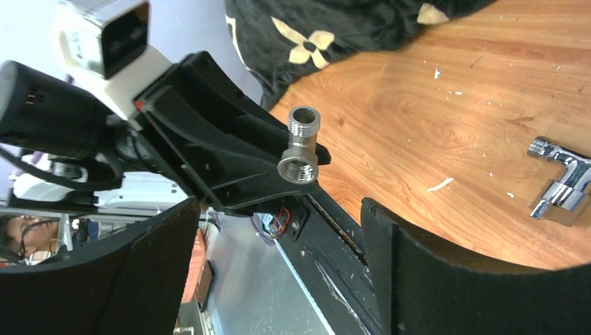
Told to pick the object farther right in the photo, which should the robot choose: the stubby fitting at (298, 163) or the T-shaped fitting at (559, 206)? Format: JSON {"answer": "the T-shaped fitting"}
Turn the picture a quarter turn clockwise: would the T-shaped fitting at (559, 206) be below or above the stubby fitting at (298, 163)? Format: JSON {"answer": "below"}
